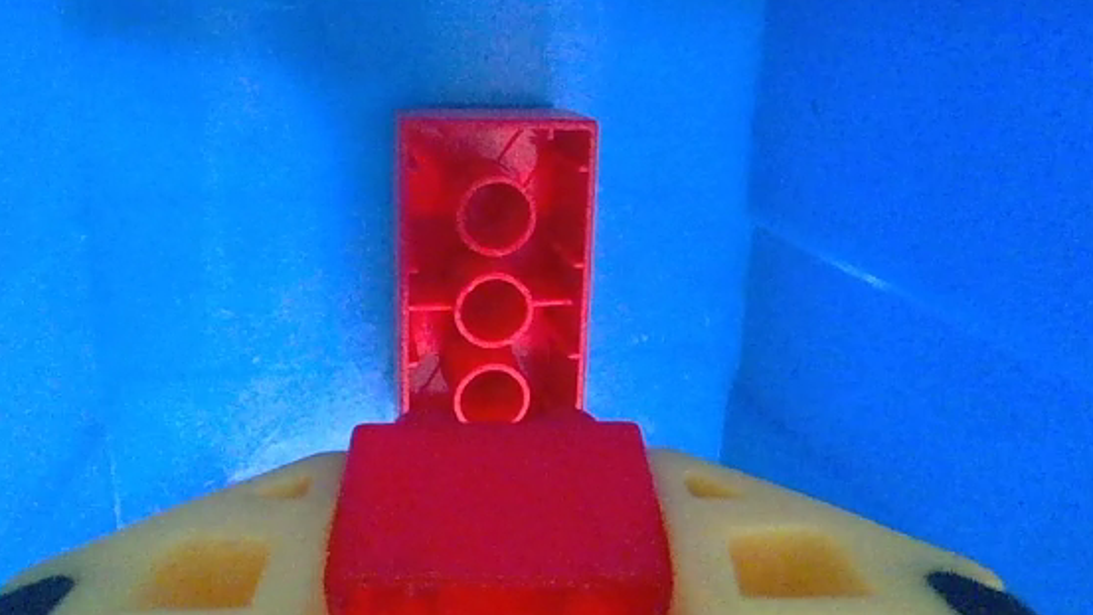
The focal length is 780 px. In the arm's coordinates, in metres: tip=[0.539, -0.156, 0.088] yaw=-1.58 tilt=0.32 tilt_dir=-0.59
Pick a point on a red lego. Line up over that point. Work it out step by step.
Red lego: pixel (495, 550)
Going straight down, the gripper lands at: (492, 496)
Error right in the picture ≈ -0.003 m
Error up in the picture ≈ 0.007 m (measured parallel to the ground, though from here the point appears below the landing spot)
Picture right, in the arm's axes = (cos(yaw), sin(yaw)) = (cos(-1.58), sin(-1.58)) = (-0.009, -1.000)
Picture up, in the arm's axes = (-sin(yaw), cos(yaw)) = (1.000, -0.009)
Move = error right × picture right + error up × picture up = -0.003 × (-0.009, -1.000) + 0.007 × (1.000, -0.009) = (0.007, 0.003) m
New position = tip + move = (0.539, -0.156) + (0.007, 0.003) = (0.546, -0.153) m
Distance to move = √(0.007² + 0.003²) = 0.008 m
Lined up to begin with (within 0.02 m)? 0.008 < 0.02, so yes
